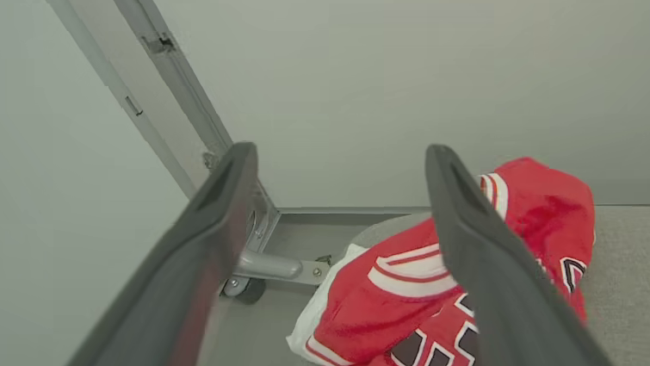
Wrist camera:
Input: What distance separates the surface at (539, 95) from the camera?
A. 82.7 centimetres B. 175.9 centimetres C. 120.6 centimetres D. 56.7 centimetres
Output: D. 56.7 centimetres
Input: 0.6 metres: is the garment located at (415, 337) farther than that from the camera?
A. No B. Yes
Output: A. No
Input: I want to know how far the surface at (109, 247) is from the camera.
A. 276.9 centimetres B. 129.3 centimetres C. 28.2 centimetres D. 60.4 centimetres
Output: D. 60.4 centimetres
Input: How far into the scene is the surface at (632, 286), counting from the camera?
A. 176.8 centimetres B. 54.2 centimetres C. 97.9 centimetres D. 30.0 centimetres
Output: D. 30.0 centimetres
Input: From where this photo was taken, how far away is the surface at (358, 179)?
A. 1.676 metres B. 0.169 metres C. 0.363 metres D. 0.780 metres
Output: D. 0.780 metres
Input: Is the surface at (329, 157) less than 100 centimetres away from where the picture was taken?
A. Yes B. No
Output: A. Yes
